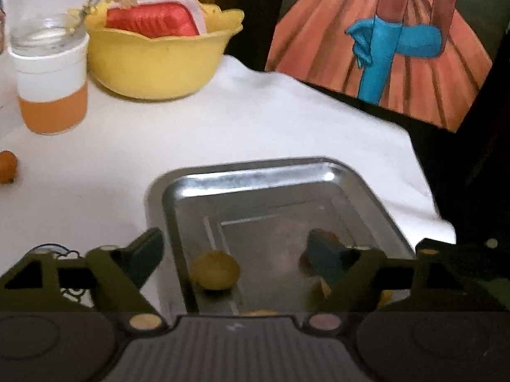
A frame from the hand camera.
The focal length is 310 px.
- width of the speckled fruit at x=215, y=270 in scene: 1.3 in
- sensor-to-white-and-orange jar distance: 8.8 in
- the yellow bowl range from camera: 11.8 in
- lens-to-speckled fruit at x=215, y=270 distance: 7.3 in
